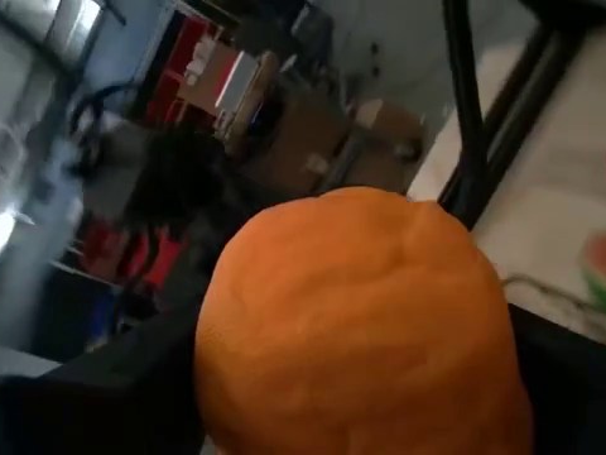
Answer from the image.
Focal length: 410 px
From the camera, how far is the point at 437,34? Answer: Approximately 2.731 m
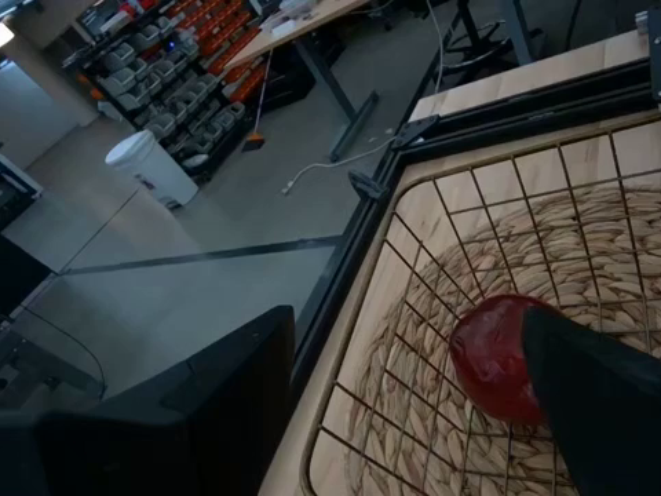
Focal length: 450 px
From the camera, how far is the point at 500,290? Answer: Approximately 0.371 m
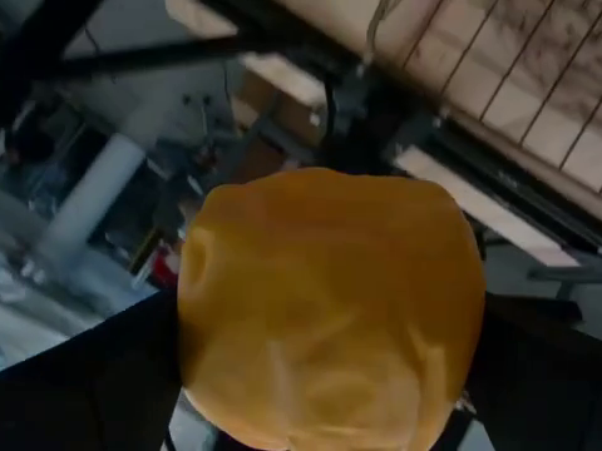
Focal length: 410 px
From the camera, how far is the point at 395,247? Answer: Approximately 0.080 m
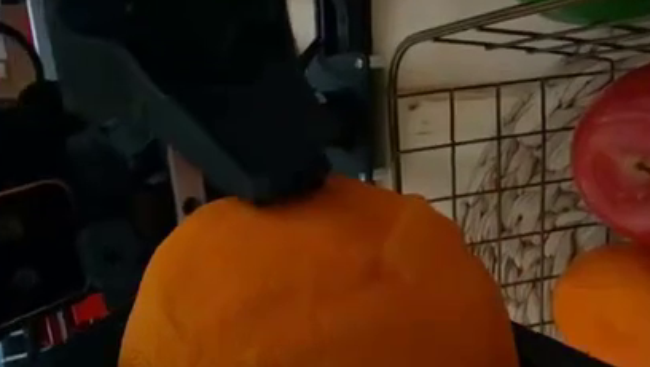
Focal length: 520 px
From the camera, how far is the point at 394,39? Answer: Approximately 0.486 m
